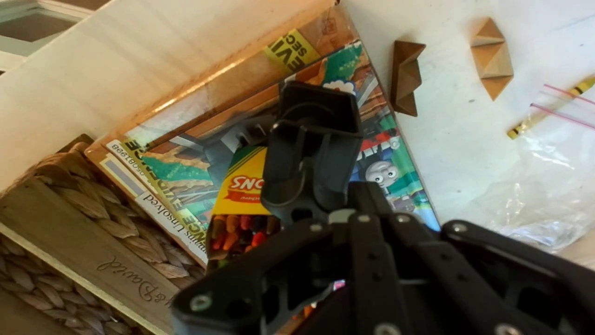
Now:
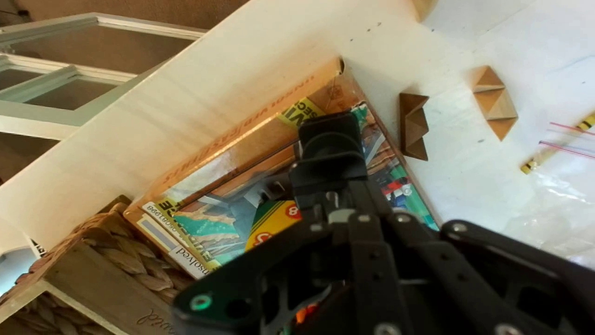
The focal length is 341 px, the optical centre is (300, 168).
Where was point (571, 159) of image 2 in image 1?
[560, 125]
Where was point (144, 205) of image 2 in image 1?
[108, 144]
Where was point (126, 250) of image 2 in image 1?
[87, 192]
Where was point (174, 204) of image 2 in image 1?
[142, 144]
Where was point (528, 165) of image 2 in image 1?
[515, 130]
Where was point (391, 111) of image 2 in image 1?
[383, 61]
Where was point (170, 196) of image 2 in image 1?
[139, 135]
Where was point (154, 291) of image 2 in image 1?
[117, 237]
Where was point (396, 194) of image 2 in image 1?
[383, 147]
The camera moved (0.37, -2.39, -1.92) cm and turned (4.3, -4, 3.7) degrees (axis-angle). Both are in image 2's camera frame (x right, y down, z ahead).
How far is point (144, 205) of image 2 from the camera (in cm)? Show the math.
Match in image 1: (108, 144)
Lens distortion: small
With the camera's turn undone = (108, 144) rotated by (-4.3, 4, -3.7) degrees = (138, 181)
Disparity in y = 181 − 205 = -24 px
Pixels from centre = 181 − 168 = 13 px
Depth = (focal length × move down − pixels from centre × move ahead) / disparity = (341 × (-2.39) − 13 × (-1.92)) / (-24) = (-814.99 − (-24.96)) / (-24) = -790.03 / (-24) = 32.9 cm
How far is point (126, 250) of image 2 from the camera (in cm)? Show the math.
Match in image 1: (87, 192)
Lens distortion: small
With the camera's turn undone = (87, 192) rotated by (-4.3, 4, -3.7) degrees = (120, 229)
Disparity in y = 229 − 250 = -21 px
Pixels from centre = 229 − 168 = 61 px
Depth = (focal length × move down − pixels from centre × move ahead) / disparity = (341 × (-2.39) − 61 × (-1.92)) / (-21) = (-814.99 − (-117.12)) / (-21) = -697.87 / (-21) = 33.2 cm
